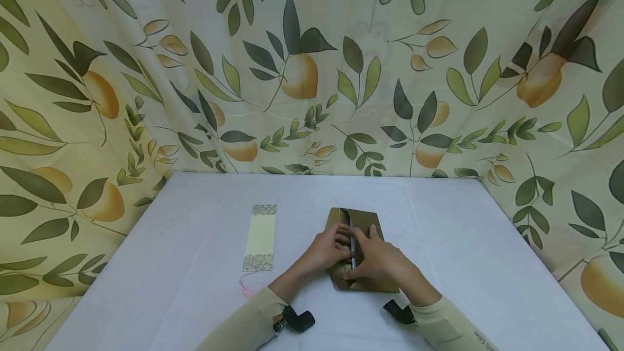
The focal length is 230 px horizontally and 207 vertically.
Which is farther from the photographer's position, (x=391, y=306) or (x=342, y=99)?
(x=342, y=99)

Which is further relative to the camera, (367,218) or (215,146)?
(215,146)

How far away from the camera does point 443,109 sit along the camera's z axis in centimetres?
58.0

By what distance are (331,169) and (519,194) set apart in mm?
486

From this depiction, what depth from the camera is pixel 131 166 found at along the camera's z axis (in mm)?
595

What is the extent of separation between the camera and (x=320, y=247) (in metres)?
0.480

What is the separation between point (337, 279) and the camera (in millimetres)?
502

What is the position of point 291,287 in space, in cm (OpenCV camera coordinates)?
(-2.0, 23.0, 43.3)

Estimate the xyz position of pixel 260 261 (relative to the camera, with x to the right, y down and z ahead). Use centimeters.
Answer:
(-9.6, 21.9, 54.0)

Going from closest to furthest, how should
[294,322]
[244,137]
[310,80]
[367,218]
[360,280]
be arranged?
[294,322] < [360,280] < [310,80] < [367,218] < [244,137]

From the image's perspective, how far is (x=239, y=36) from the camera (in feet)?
1.563

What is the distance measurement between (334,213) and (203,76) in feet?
1.572

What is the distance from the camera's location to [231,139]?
674 millimetres

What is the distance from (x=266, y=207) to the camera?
667 millimetres

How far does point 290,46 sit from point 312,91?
11.6cm

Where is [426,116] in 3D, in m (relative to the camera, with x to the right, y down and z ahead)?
(0.321, -0.170, 0.602)

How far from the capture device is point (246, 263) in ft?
1.767

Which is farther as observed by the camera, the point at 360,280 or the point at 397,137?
the point at 397,137

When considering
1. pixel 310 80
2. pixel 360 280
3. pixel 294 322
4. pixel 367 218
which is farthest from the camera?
pixel 367 218

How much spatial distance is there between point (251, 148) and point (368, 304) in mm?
528

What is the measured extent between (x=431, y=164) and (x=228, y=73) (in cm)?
62.4

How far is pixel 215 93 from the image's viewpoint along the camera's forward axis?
1.866 feet

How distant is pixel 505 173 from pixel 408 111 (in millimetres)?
319
